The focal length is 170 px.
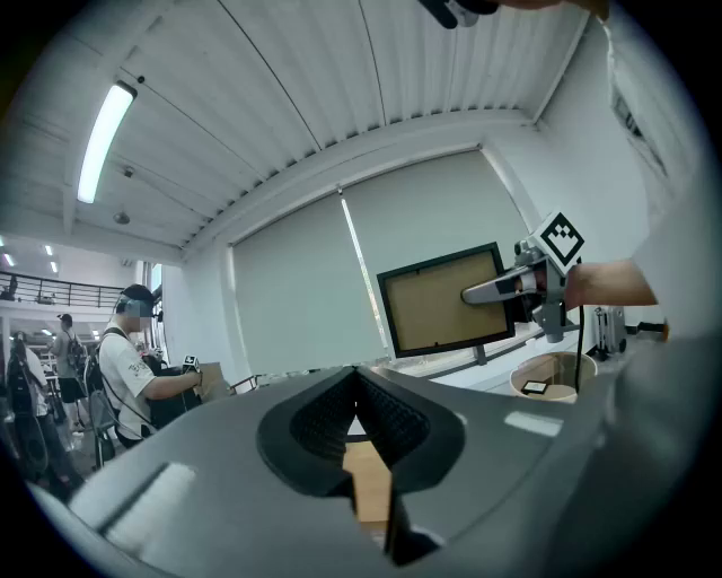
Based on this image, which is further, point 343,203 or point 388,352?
point 343,203

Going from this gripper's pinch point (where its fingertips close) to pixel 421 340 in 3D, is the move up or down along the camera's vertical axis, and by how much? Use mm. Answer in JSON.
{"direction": "down", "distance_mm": 33}

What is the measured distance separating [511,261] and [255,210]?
2.90 m

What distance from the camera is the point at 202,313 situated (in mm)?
1937

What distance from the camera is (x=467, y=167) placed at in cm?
145.3

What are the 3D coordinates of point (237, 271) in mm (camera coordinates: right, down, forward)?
(-1664, -204, 2066)

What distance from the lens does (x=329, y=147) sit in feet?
5.06

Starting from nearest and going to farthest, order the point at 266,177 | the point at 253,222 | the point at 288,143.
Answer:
the point at 288,143
the point at 266,177
the point at 253,222

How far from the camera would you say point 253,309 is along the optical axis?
193.4cm

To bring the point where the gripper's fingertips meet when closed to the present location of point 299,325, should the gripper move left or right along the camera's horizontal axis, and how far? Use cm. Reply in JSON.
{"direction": "left", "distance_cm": 63.5}

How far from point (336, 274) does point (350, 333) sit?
59.7cm

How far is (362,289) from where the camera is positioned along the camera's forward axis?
1.62 meters

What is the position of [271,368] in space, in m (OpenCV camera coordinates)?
(-1.042, 0.995, 1.807)

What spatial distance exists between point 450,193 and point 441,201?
145mm

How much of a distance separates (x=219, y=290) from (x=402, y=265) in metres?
2.26

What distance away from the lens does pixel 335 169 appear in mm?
1637

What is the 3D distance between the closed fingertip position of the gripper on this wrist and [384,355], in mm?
1545

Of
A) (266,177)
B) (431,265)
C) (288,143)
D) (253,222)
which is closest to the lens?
(431,265)

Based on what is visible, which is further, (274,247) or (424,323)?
(274,247)

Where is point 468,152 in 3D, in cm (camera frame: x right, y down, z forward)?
(128.0, -154.1, 145.5)

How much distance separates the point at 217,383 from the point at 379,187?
314.6 cm

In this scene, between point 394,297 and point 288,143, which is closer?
point 394,297

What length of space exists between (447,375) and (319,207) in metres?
2.23

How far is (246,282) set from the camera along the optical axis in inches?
78.77

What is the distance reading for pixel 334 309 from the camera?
167.1cm

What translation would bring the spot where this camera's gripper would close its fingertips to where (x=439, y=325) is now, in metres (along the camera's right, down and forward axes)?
(0.118, 0.008, 0.135)

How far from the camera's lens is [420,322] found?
0.839ft
